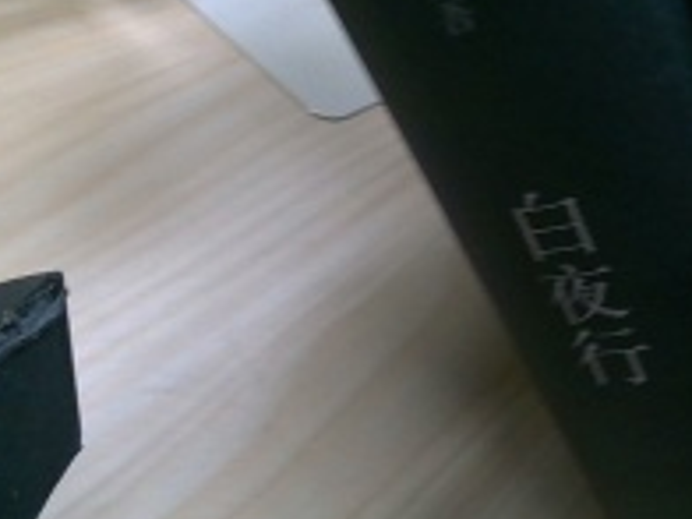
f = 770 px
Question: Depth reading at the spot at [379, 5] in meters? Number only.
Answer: 0.088

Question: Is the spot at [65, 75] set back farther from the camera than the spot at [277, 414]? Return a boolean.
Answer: true

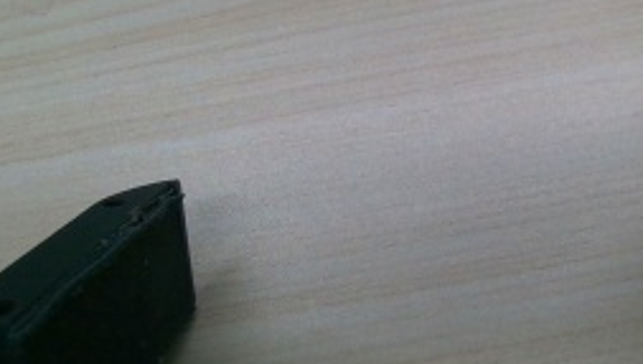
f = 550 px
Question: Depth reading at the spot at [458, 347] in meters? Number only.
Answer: 0.089

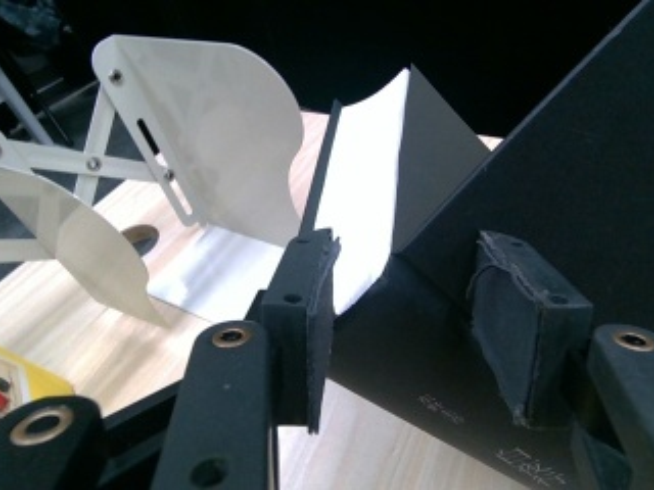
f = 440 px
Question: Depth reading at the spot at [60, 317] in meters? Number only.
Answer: 0.364

